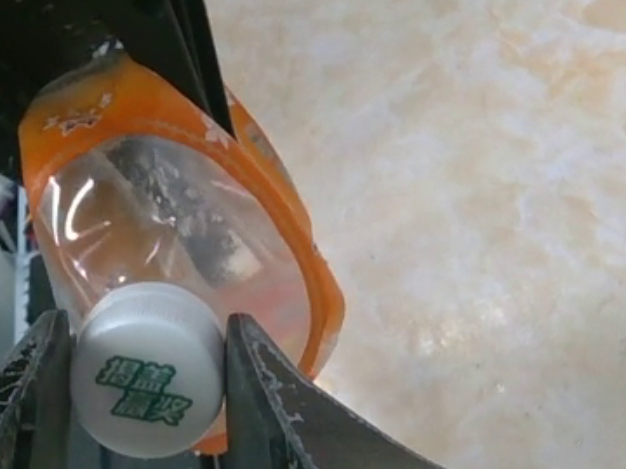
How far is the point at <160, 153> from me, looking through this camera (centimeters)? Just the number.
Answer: 17.2
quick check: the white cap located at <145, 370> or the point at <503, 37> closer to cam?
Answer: white cap located at <145, 370>
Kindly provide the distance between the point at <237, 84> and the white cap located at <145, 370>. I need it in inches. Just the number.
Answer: 17.3
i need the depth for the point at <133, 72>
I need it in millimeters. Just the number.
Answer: 186
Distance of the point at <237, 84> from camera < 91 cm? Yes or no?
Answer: Yes
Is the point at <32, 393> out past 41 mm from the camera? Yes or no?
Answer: Yes
